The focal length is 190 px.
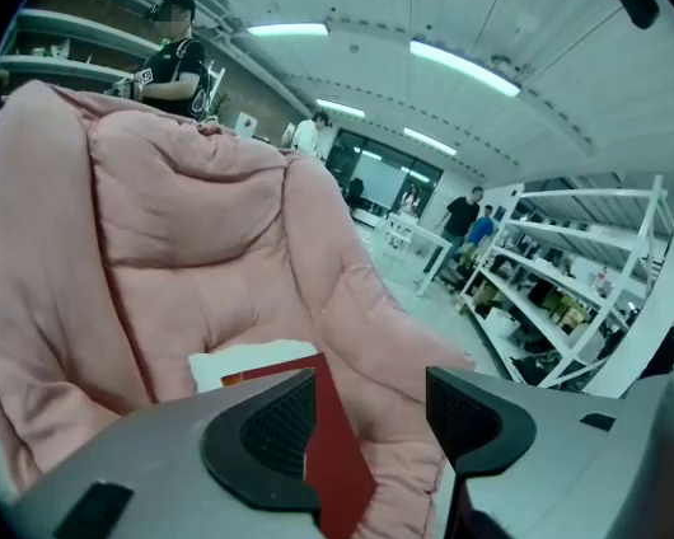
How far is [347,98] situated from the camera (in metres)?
3.62

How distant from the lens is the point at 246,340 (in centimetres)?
33.6

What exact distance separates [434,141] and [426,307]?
11.903ft

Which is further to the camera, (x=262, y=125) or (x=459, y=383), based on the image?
(x=262, y=125)

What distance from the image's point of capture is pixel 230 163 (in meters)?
0.29

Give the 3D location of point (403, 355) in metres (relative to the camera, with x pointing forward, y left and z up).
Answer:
(0.371, -0.139, -0.184)

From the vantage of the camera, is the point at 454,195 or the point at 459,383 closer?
the point at 459,383

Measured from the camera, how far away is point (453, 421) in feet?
0.18

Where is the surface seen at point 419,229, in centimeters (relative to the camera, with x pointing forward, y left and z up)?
(199.0, -89.9, 45.4)

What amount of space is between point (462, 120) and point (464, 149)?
1178mm

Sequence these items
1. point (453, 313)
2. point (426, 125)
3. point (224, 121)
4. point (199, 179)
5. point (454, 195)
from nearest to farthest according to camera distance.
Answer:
point (199, 179) → point (453, 313) → point (224, 121) → point (426, 125) → point (454, 195)

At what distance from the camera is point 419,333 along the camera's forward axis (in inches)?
15.31

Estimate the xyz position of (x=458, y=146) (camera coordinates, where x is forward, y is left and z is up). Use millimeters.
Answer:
(3435, -2652, 2849)

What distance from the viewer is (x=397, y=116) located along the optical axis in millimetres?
3520

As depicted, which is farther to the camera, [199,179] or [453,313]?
[453,313]

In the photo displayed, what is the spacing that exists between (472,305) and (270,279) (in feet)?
8.18

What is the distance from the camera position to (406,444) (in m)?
0.30

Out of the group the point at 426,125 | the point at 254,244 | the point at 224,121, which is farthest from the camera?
the point at 426,125

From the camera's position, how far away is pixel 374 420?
1.140 ft

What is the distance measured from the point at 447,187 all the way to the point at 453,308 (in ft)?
12.76

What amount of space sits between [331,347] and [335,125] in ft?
20.55

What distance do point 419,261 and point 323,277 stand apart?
3.31 meters

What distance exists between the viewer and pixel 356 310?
42.1 centimetres
